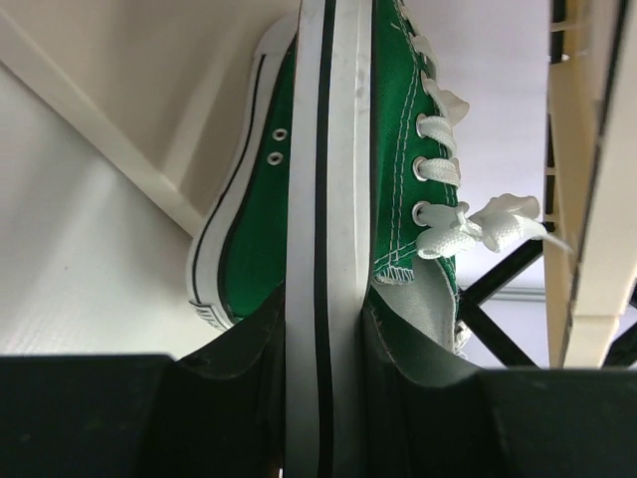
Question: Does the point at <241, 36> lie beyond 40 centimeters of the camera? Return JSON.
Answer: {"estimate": false}

